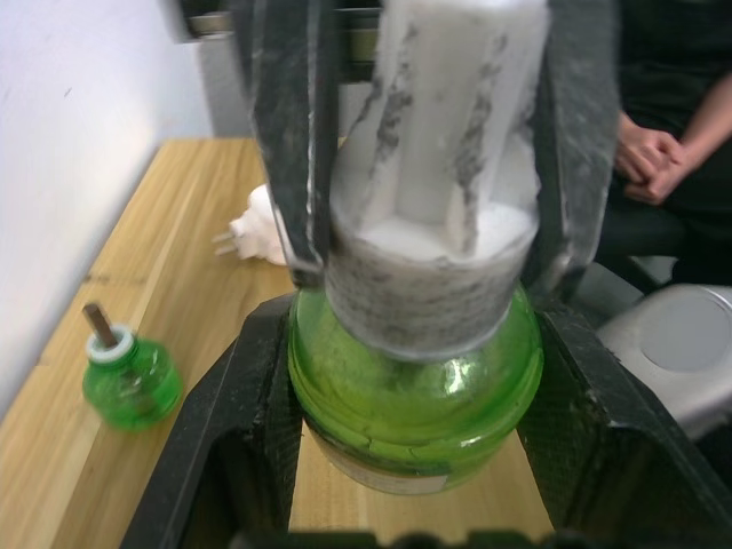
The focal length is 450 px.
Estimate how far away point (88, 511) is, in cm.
21.5
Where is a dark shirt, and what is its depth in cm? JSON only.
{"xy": [677, 40], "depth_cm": 85.5}
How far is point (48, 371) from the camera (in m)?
0.272
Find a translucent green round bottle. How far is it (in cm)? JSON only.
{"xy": [407, 428], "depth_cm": 6.0}
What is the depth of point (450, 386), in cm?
6.0
